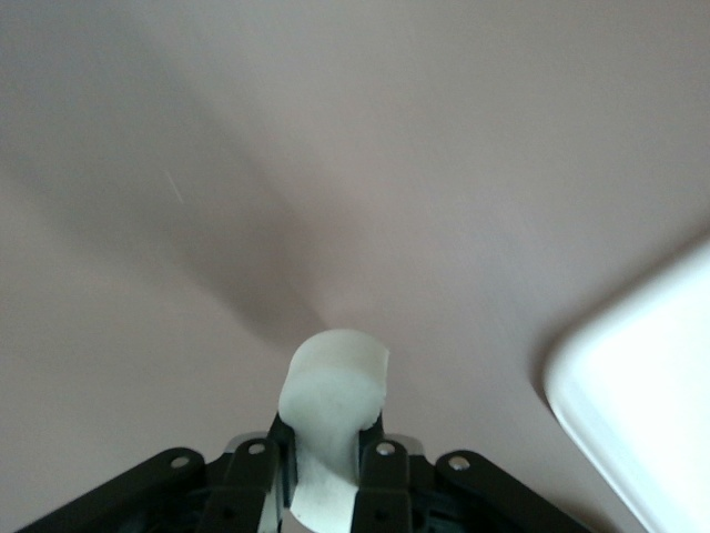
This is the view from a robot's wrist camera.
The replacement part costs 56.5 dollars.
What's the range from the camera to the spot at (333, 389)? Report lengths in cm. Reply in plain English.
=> The spot at (333, 389) is at a depth of 12.9cm.
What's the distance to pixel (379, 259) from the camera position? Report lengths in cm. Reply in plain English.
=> From the viewpoint of this photo, pixel (379, 259) is 20.4cm away.
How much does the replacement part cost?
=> The replacement part costs 56.5 dollars.
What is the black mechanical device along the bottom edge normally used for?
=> It is a gripper, used for grasping and holding objects.
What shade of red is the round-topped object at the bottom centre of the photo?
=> It isn't red at all; it is white.
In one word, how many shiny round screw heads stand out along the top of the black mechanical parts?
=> Four
